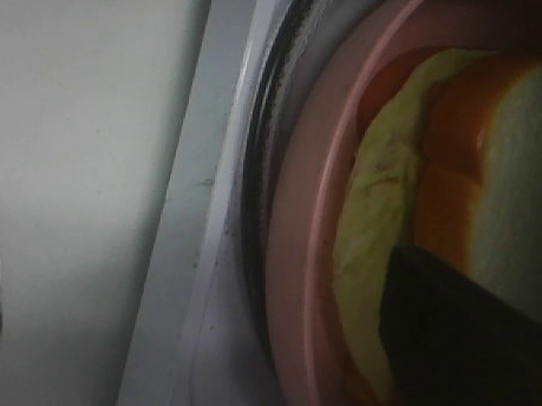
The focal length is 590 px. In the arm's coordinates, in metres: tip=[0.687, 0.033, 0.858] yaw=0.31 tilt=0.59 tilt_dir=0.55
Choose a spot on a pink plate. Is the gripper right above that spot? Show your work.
Pink plate: at (311, 233)
Spot straight below the gripper: (14, 164)
Gap right in the picture ≈ 0.058 m
Gap up in the picture ≈ -0.009 m
Picture right, in the arm's axes = (cos(yaw), sin(yaw)) = (cos(0.31), sin(0.31)) = (0.952, 0.305)
Picture up, in the arm's axes = (-sin(yaw), cos(yaw)) = (-0.305, 0.952)
Move = gap right * picture right + gap up * picture up = 0.058 * (0.952, 0.305) + (-0.009) * (-0.305, 0.952) = (0.058, 0.009) m
New position = tip + move = (0.687, 0.033) + (0.058, 0.009) = (0.745, 0.042) m
Length of the move = sqrt(0.058^2 + 0.009^2) = 0.059 m
Lined up (within 0.02 m)? 0.059 >= 0.02, so no
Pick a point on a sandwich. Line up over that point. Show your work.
Sandwich: at (494, 162)
Spot straight below the gripper: (14, 164)
Gap right in the picture ≈ 0.126 m
Gap up in the picture ≈ 0.007 m
Picture right, in the arm's axes = (cos(yaw), sin(yaw)) = (cos(0.31), sin(0.31)) = (0.952, 0.305)
Picture up, in the arm's axes = (-sin(yaw), cos(yaw)) = (-0.305, 0.952)
Move = gap right * picture right + gap up * picture up = 0.126 * (0.952, 0.305) + 0.007 * (-0.305, 0.952) = (0.118, 0.045) m
New position = tip + move = (0.687, 0.033) + (0.118, 0.045) = (0.805, 0.078) m
Length of the move = sqrt(0.118^2 + 0.045^2) = 0.126 m
Lined up to begin with (within 0.02 m)? 0.126 >= 0.02, so no
